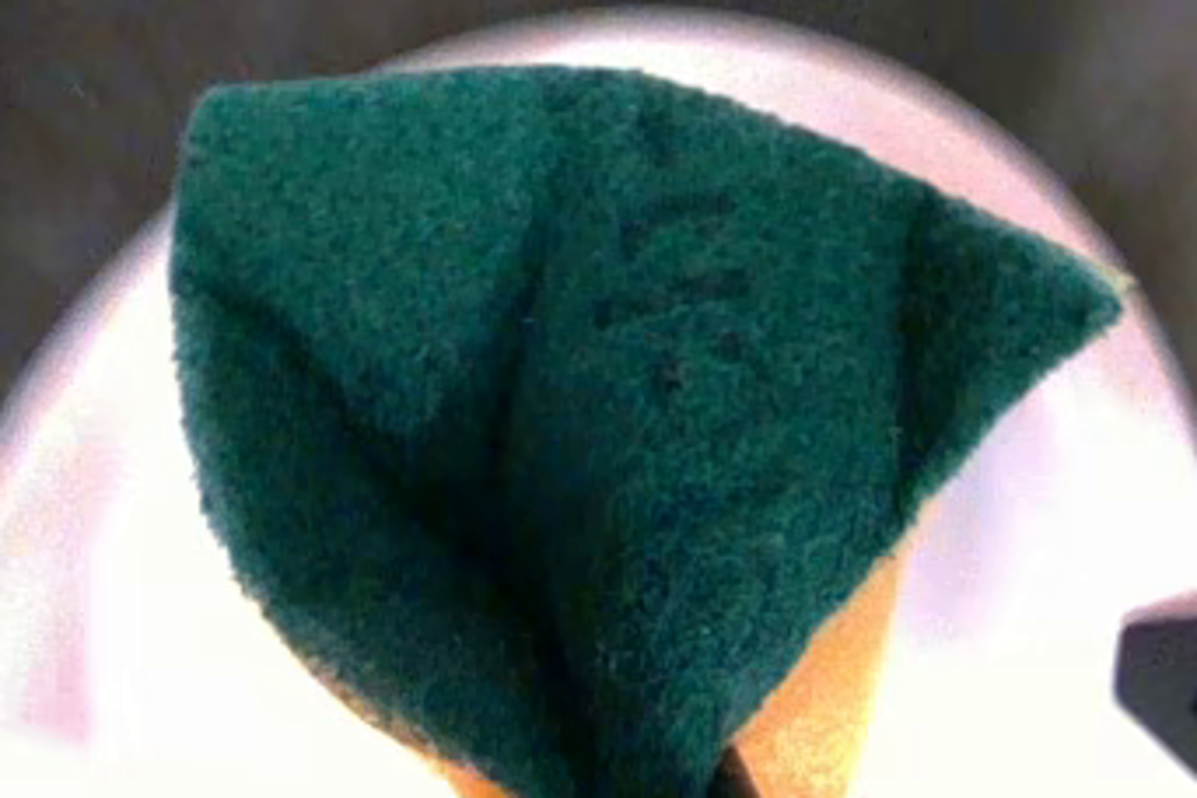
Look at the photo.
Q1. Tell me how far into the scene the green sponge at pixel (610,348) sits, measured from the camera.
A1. around 9.1 cm

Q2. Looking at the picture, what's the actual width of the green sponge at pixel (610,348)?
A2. around 6.4 cm

